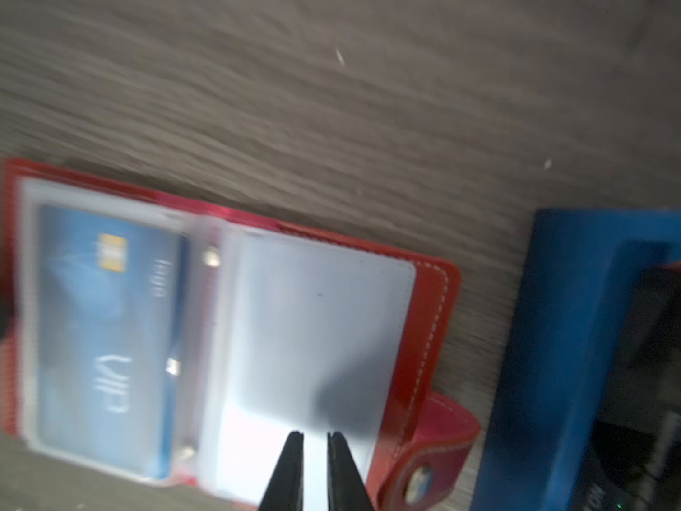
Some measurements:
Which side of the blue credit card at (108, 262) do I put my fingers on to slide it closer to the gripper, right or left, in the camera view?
left

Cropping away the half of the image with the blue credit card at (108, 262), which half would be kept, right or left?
right

